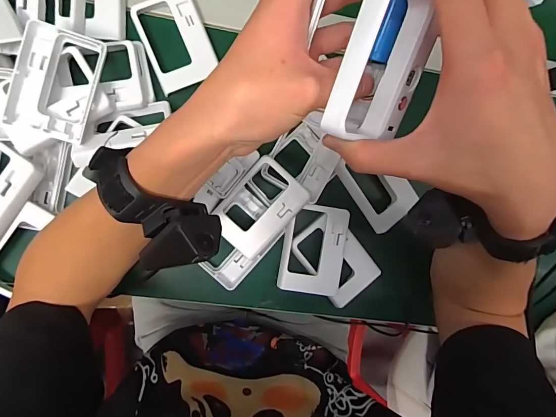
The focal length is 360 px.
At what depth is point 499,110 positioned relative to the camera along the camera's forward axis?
0.568 feet

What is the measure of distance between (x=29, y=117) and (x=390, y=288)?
404 millimetres

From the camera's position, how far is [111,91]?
34.1 cm

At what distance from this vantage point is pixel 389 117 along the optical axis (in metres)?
0.215

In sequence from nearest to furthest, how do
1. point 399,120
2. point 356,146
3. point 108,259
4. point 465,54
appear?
point 465,54
point 356,146
point 399,120
point 108,259

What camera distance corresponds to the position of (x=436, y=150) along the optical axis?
19.2cm

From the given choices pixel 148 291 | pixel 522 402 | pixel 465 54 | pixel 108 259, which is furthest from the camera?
pixel 148 291

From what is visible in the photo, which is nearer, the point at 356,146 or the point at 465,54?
the point at 465,54

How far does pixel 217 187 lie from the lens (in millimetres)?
375

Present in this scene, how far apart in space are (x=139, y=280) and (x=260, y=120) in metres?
0.266

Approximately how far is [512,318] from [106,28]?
47.9cm

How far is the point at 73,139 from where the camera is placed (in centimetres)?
31.6

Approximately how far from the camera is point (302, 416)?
0.374 meters

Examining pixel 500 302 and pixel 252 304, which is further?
pixel 252 304

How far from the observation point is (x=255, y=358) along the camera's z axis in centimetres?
48.5

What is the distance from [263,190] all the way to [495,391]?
0.281 meters

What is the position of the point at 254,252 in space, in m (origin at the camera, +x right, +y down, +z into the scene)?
(-0.025, 0.045, 0.372)

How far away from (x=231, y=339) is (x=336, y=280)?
0.621 ft

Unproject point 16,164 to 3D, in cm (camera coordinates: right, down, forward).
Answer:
(-24.0, -4.0, 32.0)

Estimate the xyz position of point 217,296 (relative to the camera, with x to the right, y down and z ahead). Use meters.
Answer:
(-0.069, 0.099, 0.406)

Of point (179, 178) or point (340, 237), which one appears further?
point (340, 237)

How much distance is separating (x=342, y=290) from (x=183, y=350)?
221 millimetres

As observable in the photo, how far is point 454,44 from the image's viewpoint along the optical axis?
16.9 cm
